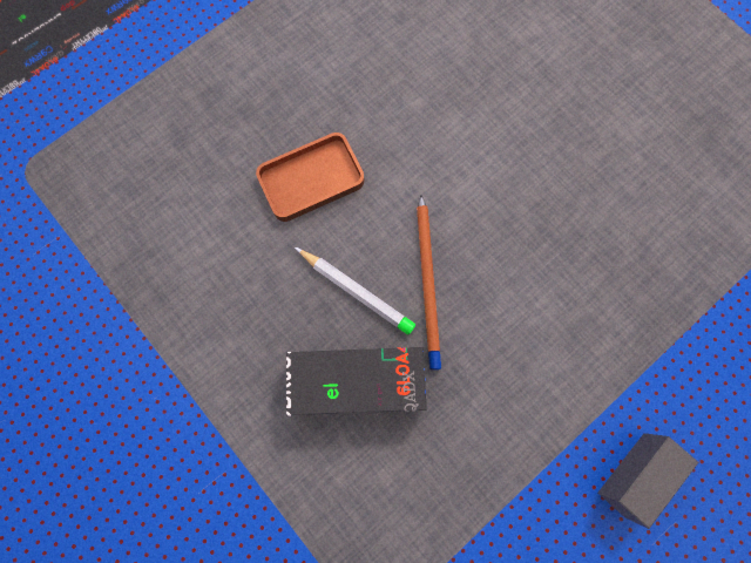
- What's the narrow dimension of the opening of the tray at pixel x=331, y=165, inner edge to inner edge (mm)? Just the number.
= 42
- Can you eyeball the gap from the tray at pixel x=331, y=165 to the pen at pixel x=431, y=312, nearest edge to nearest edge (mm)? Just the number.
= 45
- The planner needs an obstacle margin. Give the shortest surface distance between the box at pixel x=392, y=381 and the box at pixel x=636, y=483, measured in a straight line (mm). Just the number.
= 131
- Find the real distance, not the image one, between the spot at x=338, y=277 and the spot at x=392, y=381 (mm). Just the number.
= 88
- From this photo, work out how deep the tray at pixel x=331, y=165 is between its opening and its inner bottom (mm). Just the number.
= 8
